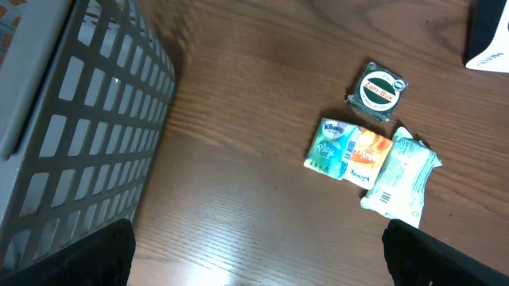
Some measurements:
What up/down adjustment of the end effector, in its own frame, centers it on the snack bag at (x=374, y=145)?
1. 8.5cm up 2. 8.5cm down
2
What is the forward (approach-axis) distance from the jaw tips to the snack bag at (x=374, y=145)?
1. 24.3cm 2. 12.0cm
1
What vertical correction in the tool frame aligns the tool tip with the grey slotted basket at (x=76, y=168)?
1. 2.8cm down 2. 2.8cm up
1
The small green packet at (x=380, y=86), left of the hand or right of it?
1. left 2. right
2
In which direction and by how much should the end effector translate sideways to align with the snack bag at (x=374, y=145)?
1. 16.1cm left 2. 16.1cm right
2
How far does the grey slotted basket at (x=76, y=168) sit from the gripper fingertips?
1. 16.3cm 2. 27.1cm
1
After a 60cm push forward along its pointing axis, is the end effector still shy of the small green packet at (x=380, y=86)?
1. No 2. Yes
1
